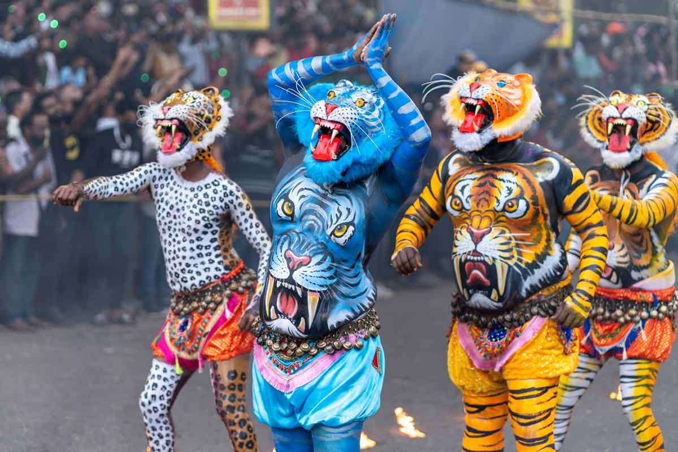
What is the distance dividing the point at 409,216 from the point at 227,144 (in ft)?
35.2

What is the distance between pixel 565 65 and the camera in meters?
25.6

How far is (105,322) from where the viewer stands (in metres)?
19.1

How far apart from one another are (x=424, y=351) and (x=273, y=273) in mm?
9529

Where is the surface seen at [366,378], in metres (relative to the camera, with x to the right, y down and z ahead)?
(0.11, 0.62, 8.18)

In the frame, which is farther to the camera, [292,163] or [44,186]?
[44,186]

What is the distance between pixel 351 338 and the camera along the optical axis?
8125mm

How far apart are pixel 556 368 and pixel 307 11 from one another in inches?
486

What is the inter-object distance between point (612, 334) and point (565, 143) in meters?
15.0

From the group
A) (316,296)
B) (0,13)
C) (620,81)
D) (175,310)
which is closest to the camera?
(316,296)

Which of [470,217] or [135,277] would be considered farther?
[135,277]

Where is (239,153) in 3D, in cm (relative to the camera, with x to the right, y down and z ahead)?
(-102, -74, 2042)

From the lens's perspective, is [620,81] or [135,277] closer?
[135,277]

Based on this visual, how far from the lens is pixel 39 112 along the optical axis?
18078 mm

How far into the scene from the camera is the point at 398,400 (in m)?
14.5

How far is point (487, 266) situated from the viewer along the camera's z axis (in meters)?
9.19

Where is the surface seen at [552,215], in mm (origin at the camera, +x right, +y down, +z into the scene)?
(995, -49, 9289)

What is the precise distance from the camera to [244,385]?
10.2m

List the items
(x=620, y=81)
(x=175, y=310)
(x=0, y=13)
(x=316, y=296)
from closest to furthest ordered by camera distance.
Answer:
(x=316, y=296)
(x=175, y=310)
(x=0, y=13)
(x=620, y=81)

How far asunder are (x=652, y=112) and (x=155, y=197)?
9.29 ft

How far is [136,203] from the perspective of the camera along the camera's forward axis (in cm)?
1941

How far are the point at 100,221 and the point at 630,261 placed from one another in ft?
29.9

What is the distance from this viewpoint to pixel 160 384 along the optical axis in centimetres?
1008
